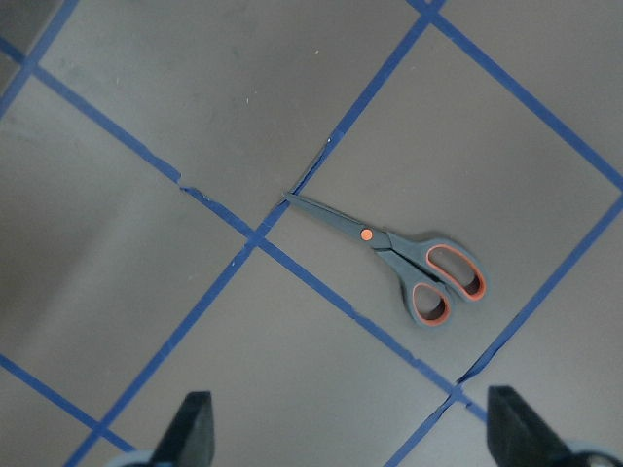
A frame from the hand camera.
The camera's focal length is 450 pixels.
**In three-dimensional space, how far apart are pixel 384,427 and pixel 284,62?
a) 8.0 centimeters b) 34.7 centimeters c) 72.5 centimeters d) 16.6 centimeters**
b) 34.7 centimeters

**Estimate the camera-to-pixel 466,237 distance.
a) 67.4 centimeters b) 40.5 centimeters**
b) 40.5 centimeters

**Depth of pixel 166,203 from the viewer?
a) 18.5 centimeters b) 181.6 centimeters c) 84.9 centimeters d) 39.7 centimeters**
d) 39.7 centimeters

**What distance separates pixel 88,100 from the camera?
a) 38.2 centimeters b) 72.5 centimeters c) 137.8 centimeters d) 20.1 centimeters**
a) 38.2 centimeters

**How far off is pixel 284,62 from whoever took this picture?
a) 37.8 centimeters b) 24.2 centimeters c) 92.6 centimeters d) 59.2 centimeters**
a) 37.8 centimeters

